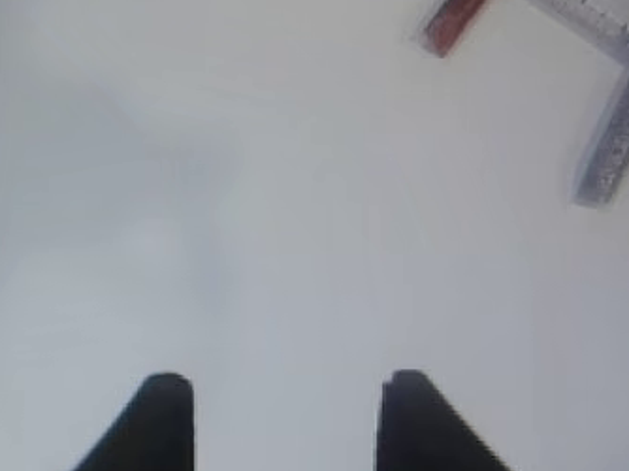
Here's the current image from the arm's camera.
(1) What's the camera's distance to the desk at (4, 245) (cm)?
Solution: 40.6
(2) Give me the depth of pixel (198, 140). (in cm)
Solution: 40.8
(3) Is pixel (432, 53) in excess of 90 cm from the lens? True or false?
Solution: false
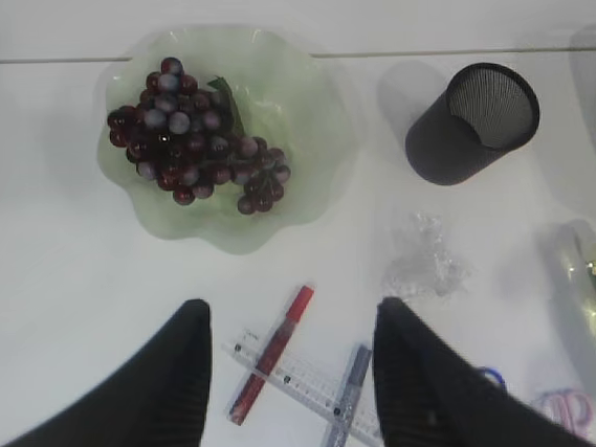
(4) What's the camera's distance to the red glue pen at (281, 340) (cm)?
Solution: 46.1
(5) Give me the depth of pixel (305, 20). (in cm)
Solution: 54.7
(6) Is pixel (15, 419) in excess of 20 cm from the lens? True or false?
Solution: true
